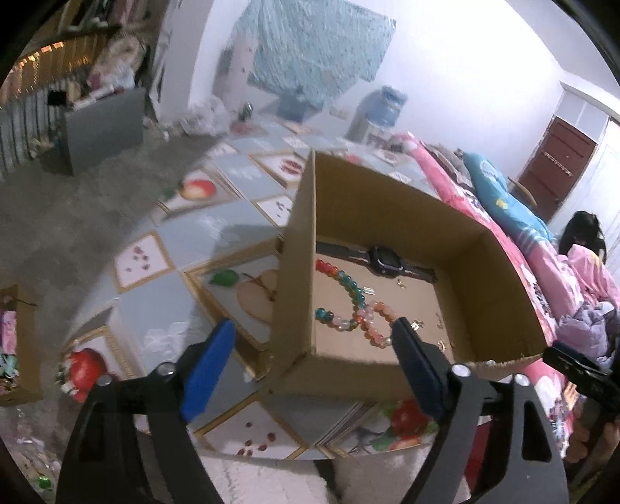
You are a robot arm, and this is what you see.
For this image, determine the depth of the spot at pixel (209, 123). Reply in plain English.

The camera is separated from the spot at pixel (209, 123) by 55.4 in.

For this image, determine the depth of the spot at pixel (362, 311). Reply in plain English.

The camera is separated from the spot at pixel (362, 311) by 9.9 in.

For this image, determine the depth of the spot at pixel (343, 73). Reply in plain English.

The camera is separated from the spot at pixel (343, 73) by 62.4 in.

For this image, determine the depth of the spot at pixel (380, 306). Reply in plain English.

The camera is separated from the spot at pixel (380, 306) by 10.5 in.

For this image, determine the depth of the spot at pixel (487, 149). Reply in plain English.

The camera is separated from the spot at pixel (487, 149) by 73.5 in.

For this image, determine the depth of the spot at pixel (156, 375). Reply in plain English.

The camera is separated from the spot at pixel (156, 375) by 2.4 in.

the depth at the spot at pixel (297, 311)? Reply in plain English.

In camera coordinates, the spot at pixel (297, 311) has a depth of 5.1 in.

